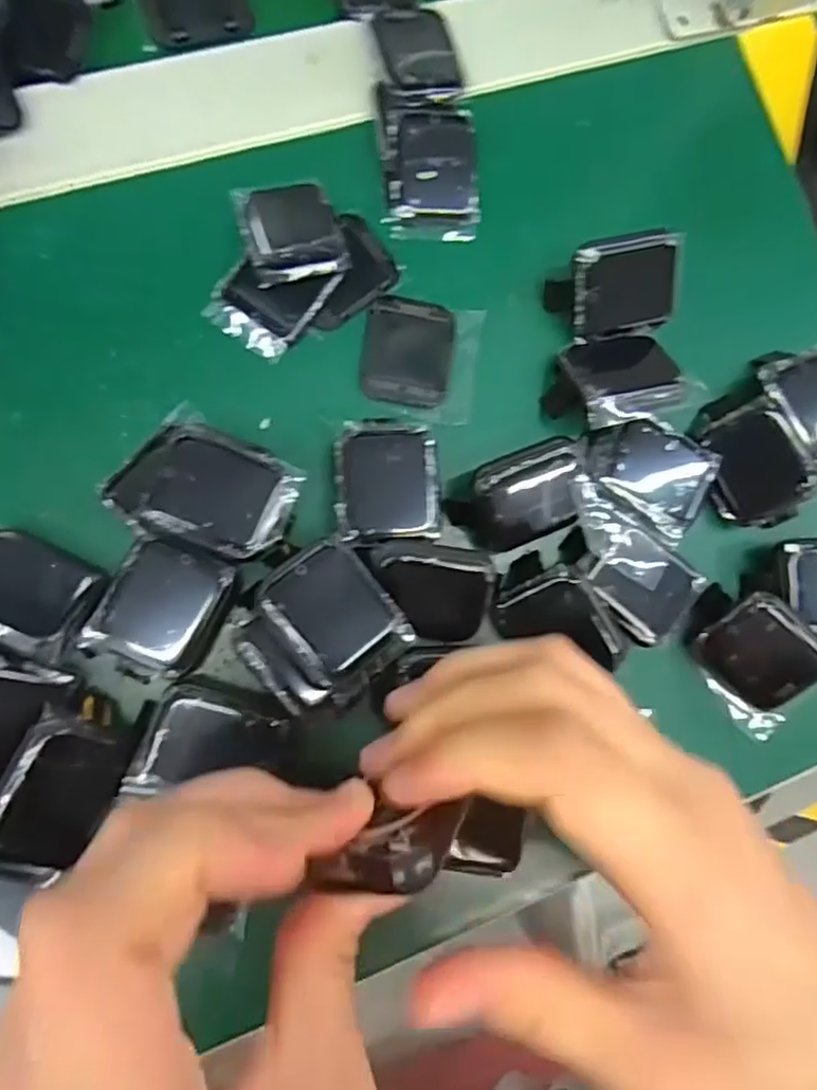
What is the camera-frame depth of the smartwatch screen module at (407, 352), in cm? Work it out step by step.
Edges: (407, 299), (407, 407)
True size across the view ~ 4.1 cm
Size in the image = 407 - 299 = 108 px
Focal length ~ 690 px
Distance from the camera = focal length * true size / size in the image = 690 * 4.1 / 108 = 26.2 cm
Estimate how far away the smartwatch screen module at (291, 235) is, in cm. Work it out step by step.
Edges: (278, 186), (300, 281)
True size across the view ~ 3.6 cm
Size in the image = sqrt((300 - 278)**2 + (281 - 186)**2) = 98 px
Distance from the camera = focal length * true size / size in the image = 690 * 3.6 / 98 = 25.3 cm
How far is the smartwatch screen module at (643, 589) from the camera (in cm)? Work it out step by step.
Edges: (588, 546), (679, 624)
True size across the view ~ 4.4 cm
Size in the image = sqrt((679 - 588)**2 + (624 - 546)**2) = 120 px
Distance from the camera = focal length * true size / size in the image = 690 * 4.4 / 120 = 25.3 cm
